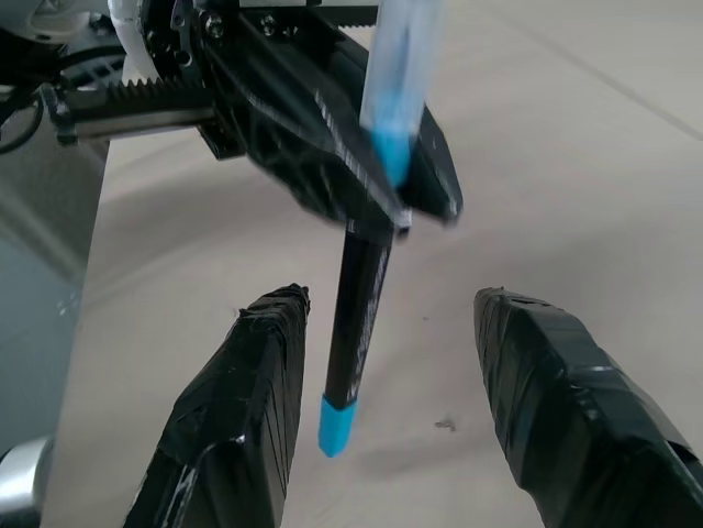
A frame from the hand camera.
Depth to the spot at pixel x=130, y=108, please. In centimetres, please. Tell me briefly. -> About 11.6 centimeters.
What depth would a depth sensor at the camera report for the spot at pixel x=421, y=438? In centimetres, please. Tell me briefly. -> Roughly 15.0 centimeters from the viewpoint.
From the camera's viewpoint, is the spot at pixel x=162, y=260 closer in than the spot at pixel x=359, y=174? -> No
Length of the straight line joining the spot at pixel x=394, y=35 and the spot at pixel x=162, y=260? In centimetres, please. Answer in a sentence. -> They're about 23.7 centimeters apart.
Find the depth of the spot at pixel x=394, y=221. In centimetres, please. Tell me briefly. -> Roughly 7.6 centimeters.
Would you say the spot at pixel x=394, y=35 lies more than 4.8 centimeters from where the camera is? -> Yes
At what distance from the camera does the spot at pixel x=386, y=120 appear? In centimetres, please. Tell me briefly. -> Estimated at 7.9 centimeters.
